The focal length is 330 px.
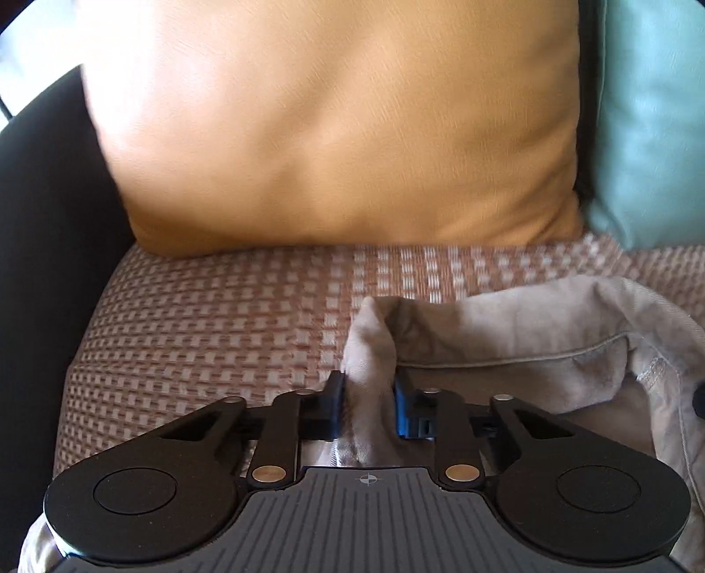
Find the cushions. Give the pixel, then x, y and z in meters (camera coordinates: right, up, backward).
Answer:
(335, 132), at (-0.014, 0.088, -0.158)

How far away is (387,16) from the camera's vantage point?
0.109 m

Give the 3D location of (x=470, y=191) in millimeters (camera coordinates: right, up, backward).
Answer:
(64, 64, -181)

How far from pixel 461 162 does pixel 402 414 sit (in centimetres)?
13.7

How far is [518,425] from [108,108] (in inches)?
10.47

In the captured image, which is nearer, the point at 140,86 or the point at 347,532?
the point at 347,532

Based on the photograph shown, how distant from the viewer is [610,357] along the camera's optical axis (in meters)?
0.139

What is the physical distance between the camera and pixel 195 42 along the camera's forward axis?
115 mm

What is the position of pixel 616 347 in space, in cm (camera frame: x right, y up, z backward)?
(13.9, -2.6, -14.0)

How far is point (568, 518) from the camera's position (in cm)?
4.0

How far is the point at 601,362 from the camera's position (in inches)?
5.48

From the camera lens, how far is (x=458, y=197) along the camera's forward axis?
0.184 m

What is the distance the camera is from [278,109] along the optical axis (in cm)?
14.7

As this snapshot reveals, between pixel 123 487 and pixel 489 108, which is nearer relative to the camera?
pixel 123 487

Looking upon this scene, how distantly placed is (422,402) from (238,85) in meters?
0.168

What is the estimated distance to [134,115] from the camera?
14.6 centimetres

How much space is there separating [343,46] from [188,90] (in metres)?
0.088

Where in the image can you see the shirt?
(529, 335)

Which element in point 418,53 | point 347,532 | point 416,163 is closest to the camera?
point 347,532
